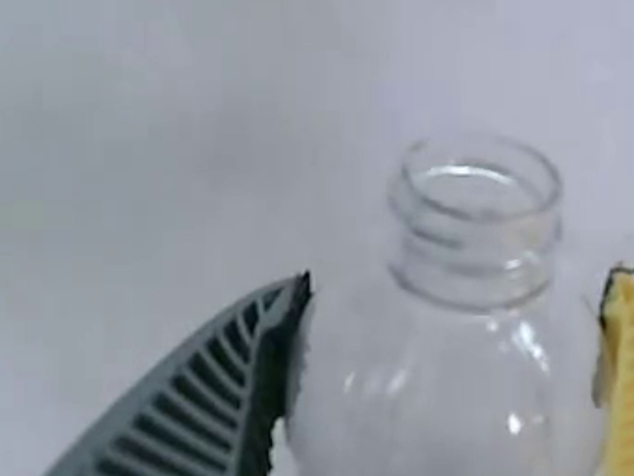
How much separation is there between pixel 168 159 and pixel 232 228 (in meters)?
0.025

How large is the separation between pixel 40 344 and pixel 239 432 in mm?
165

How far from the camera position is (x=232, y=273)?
23.4 centimetres

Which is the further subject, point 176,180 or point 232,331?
point 176,180

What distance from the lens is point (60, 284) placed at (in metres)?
0.246

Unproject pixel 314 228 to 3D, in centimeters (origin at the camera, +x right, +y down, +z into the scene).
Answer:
(-0.1, -0.3, 22.7)

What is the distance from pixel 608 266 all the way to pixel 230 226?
101 mm

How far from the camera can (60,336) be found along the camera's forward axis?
0.248 meters

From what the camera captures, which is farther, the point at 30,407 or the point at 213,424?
the point at 30,407

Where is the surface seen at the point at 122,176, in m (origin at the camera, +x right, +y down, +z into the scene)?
(-0.053, -0.017, 0.236)

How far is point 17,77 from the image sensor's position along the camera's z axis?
238 mm

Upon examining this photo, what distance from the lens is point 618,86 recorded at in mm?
205

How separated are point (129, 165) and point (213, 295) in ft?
0.139

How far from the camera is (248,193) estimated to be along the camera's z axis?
230mm

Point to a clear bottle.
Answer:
[448,452]

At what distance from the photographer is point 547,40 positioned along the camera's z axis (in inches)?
8.15

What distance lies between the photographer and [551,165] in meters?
0.211
